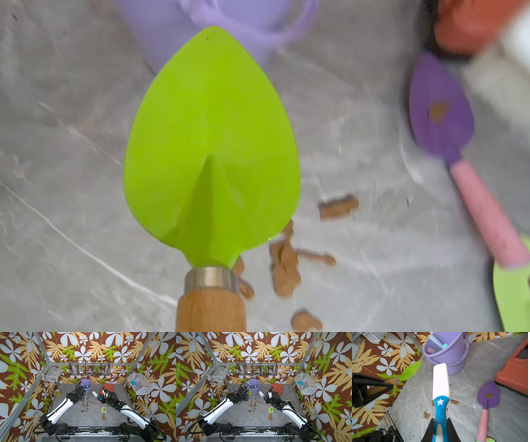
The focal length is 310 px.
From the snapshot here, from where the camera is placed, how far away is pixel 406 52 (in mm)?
398

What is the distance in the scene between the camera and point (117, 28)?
1.179ft

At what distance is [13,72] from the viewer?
1.077 ft

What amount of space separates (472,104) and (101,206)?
417 mm

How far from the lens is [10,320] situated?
262 mm

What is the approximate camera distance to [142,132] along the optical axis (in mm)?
113

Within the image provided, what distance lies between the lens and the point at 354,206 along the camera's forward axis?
341 millimetres

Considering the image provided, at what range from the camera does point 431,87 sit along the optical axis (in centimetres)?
37.7

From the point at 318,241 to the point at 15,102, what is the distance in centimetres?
37.2

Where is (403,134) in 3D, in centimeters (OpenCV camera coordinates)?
(14.4, -2.9, 37.2)

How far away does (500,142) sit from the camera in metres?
0.384

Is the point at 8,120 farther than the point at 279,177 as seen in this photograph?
Yes

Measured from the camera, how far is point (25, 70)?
33.1 cm

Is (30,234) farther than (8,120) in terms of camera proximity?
No

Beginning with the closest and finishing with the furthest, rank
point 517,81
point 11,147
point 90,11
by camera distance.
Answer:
point 517,81
point 11,147
point 90,11

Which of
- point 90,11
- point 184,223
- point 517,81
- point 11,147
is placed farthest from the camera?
point 90,11

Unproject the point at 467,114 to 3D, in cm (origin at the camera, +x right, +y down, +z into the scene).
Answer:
(20.8, -4.8, 37.9)

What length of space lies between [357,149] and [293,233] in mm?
111

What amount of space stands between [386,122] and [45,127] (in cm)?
38.2

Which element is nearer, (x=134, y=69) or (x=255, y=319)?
(x=255, y=319)

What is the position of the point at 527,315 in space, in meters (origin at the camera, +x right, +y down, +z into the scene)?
(0.245, 0.136, 0.334)

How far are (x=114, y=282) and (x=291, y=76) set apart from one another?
28.7cm

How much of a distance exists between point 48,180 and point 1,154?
64 millimetres
